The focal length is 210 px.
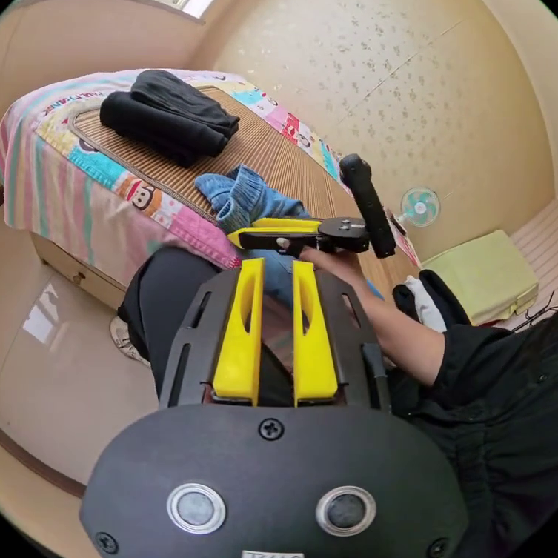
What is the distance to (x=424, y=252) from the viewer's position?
2094 millimetres

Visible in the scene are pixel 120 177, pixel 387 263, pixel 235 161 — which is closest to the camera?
pixel 120 177

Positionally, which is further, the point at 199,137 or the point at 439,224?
the point at 439,224

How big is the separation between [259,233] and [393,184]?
182.2cm

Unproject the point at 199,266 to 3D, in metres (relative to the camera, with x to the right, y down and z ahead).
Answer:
(-0.129, -0.019, 0.325)

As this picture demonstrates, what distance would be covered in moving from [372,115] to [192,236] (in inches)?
66.70

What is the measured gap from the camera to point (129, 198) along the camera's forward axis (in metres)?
0.276

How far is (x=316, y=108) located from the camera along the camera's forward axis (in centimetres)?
124.0

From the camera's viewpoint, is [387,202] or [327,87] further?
[387,202]

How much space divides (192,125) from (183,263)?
0.838 feet

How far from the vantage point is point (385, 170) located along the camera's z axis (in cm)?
150.1

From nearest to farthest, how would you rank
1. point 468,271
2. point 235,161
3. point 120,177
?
point 120,177, point 235,161, point 468,271

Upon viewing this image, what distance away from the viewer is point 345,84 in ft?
3.465

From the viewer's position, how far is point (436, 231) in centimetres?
185.9

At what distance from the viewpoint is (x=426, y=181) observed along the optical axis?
1489 millimetres

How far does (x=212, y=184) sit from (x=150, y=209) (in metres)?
0.117

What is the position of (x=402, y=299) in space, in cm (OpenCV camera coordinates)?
(42.6, 7.6, 65.1)

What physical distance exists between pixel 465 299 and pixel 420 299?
1.779 m

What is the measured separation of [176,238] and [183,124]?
21.3cm

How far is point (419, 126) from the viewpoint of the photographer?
1.152 metres

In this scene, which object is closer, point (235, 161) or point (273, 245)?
point (273, 245)

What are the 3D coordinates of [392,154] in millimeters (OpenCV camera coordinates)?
(944, -1021, 1388)

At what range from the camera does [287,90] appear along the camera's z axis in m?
1.161
